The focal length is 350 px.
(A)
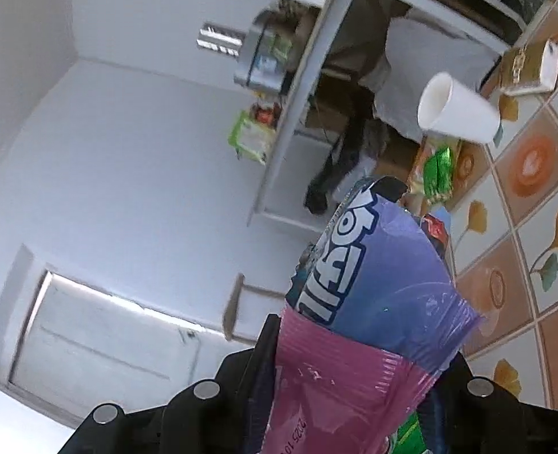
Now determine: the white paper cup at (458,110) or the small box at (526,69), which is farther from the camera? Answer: the white paper cup
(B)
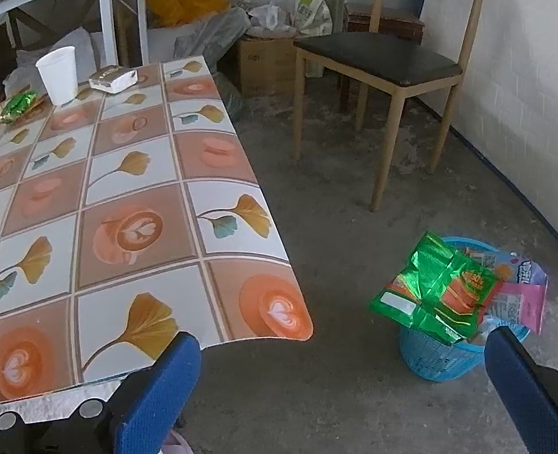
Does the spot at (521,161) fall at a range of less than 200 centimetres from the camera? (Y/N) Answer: Y
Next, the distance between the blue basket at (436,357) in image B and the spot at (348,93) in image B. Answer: 117 centimetres
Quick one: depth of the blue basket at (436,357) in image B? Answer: 54 centimetres
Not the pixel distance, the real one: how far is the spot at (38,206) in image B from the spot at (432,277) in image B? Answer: 56 centimetres
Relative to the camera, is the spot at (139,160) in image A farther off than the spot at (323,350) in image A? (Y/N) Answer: Y
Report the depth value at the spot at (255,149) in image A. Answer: 141 centimetres
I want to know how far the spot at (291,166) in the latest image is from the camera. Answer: 115 centimetres
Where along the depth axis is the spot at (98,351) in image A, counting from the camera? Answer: 189 centimetres
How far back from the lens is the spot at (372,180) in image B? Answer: 110 centimetres
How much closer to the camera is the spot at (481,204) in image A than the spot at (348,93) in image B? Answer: 106 centimetres
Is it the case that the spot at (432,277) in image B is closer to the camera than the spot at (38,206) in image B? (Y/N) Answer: N
